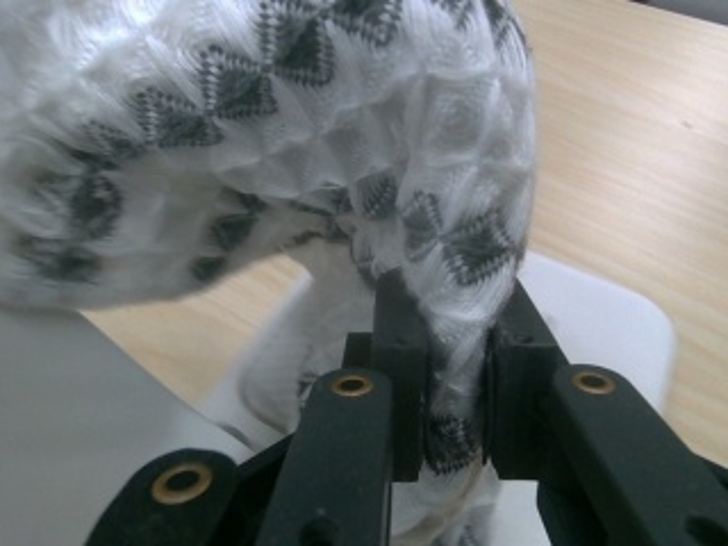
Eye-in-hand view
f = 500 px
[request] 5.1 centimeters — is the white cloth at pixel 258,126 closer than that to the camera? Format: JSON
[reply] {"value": false}
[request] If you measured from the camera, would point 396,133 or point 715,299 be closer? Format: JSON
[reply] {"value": "point 396,133"}
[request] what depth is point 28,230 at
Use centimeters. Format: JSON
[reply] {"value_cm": 9.3}
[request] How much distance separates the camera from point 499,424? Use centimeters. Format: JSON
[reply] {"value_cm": 7.5}
